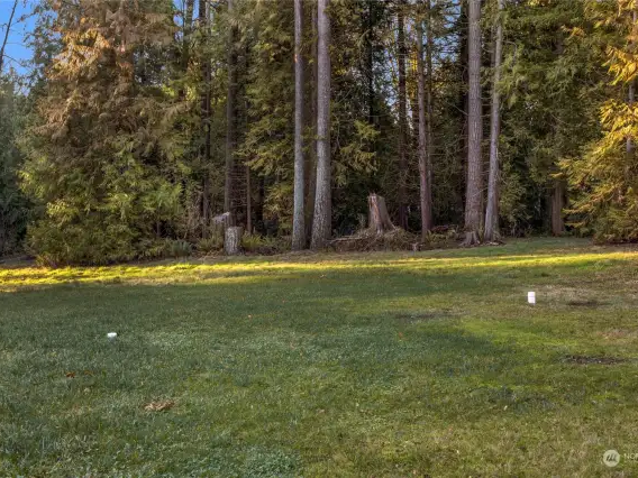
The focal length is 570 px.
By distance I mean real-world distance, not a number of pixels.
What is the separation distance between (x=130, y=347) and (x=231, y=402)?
7.97 feet

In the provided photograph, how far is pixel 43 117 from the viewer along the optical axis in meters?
20.1

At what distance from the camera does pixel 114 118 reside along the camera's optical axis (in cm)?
1979

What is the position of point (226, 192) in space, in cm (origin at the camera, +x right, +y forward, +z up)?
(-407, 2507, 205)

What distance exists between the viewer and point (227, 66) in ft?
84.6

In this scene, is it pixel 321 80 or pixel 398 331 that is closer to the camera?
pixel 398 331

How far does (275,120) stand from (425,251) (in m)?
9.16

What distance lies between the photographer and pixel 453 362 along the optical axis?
17.1 ft

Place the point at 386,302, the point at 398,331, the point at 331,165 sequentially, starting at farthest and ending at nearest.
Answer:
the point at 331,165 → the point at 386,302 → the point at 398,331

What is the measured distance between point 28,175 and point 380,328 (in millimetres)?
16791

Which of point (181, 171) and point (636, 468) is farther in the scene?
point (181, 171)

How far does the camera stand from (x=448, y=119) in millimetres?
25842

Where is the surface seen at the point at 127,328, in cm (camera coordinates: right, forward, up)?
(-252, 752, -117)

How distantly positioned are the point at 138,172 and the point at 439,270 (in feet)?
38.0

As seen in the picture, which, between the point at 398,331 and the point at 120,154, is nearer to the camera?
the point at 398,331

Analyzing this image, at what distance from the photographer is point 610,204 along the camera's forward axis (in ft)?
55.3

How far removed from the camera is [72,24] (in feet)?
65.3

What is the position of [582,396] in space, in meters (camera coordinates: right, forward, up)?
(1.95, 4.19, -1.17)

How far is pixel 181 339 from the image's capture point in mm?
6714

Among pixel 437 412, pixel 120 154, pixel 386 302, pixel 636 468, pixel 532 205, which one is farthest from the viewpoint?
pixel 532 205

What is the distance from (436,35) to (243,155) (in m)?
9.38

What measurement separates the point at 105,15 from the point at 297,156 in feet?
26.5

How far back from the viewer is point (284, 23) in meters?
22.7
